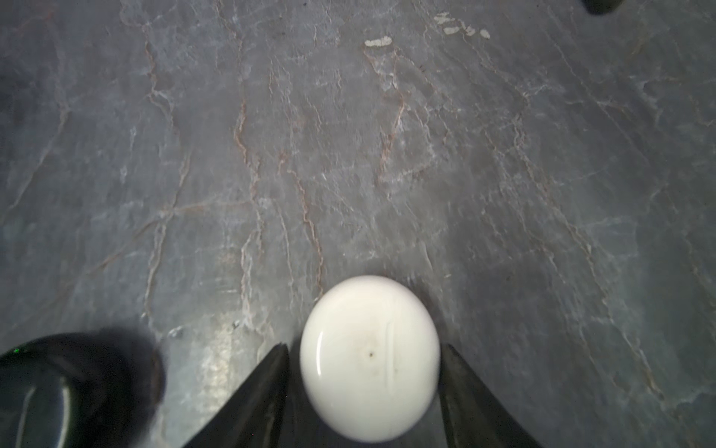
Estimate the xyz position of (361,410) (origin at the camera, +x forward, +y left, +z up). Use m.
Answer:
(0.081, 0.000, -0.059)

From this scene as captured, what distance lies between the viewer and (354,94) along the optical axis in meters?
0.142

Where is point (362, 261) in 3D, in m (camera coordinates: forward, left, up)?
(0.113, 0.000, -0.019)

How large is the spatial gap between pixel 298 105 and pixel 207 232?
0.078m

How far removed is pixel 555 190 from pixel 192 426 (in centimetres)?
18.4

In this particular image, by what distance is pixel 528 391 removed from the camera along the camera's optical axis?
0.099 meters

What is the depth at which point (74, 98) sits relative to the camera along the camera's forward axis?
136 mm

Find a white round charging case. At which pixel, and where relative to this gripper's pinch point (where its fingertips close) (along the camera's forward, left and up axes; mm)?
(370, 359), offset (-11, -4, 6)

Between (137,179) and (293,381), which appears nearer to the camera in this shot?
(293,381)

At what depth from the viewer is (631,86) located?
0.151 m

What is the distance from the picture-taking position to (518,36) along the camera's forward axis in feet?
0.529

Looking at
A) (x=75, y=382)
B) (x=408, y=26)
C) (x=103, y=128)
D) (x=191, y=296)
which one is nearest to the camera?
(x=75, y=382)

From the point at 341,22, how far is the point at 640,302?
0.209 metres

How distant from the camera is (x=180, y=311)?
0.341 ft

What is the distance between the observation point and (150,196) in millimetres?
119

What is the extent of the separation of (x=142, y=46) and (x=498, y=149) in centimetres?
21.2

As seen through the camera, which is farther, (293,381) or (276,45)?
(276,45)

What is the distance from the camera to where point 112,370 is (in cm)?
8.8
